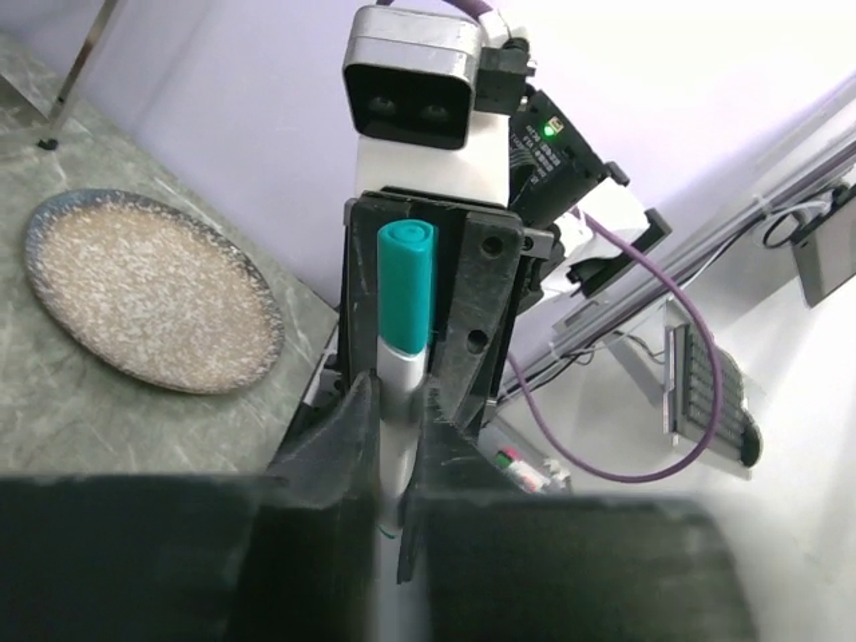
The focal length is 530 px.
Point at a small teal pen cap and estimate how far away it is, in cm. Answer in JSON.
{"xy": [405, 241], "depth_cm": 11.1}
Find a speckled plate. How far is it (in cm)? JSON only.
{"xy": [141, 281], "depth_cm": 53.9}
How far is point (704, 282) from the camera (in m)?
0.883
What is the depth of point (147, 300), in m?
0.531
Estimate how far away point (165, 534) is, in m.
0.034
